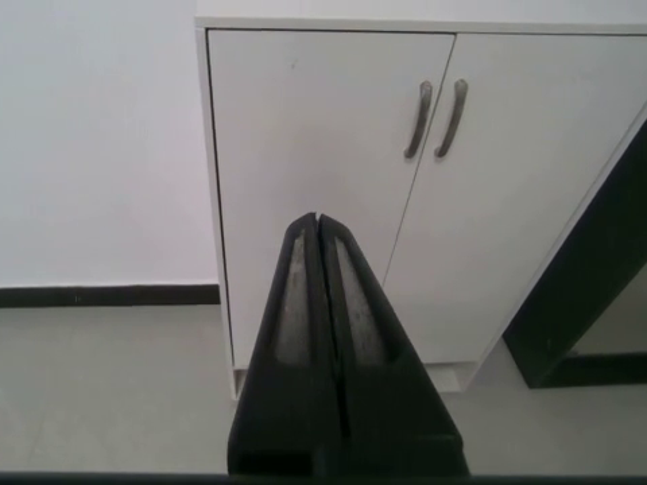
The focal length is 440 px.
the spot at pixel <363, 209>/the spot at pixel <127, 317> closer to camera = The spot at pixel <363, 209>.
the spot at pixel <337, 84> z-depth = 464mm.
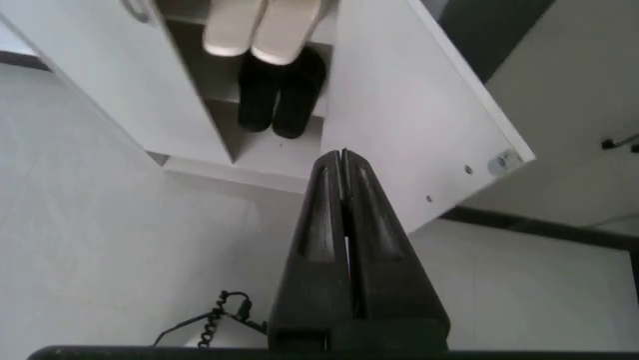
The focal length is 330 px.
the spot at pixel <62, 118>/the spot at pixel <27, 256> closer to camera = The spot at pixel <27, 256>.
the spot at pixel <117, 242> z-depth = 975mm.
